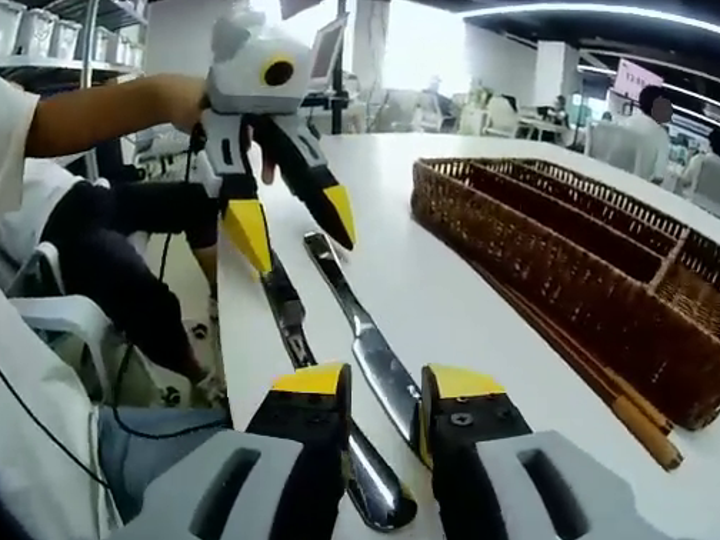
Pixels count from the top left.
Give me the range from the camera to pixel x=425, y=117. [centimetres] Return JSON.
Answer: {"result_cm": 341.4}
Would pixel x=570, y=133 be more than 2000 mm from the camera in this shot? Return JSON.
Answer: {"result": true}
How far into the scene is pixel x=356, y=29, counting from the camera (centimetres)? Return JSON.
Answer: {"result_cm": 316.3}
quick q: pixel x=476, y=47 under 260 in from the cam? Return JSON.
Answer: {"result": true}
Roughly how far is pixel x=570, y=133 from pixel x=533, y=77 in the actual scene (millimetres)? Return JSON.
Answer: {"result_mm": 2317}
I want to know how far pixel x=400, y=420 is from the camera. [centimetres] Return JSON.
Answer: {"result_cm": 11.8}
